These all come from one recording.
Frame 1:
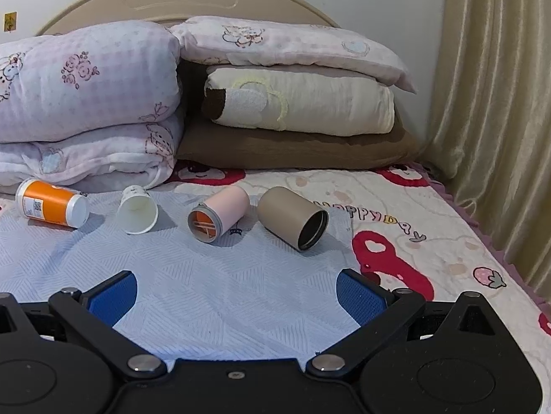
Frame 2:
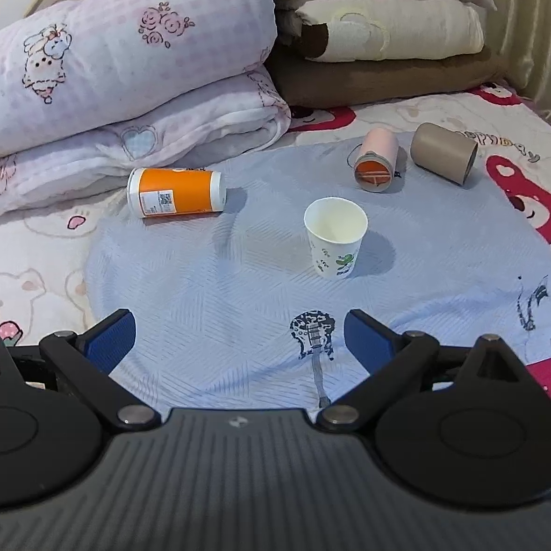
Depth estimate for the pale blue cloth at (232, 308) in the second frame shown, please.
15.7 inches.
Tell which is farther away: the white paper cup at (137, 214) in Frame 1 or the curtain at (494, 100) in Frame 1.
The curtain.
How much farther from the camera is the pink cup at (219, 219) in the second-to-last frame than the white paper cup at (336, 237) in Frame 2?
3.6 inches.
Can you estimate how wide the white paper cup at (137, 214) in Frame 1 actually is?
2.7 inches.
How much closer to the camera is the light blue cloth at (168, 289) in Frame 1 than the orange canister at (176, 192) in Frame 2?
3.1 inches.
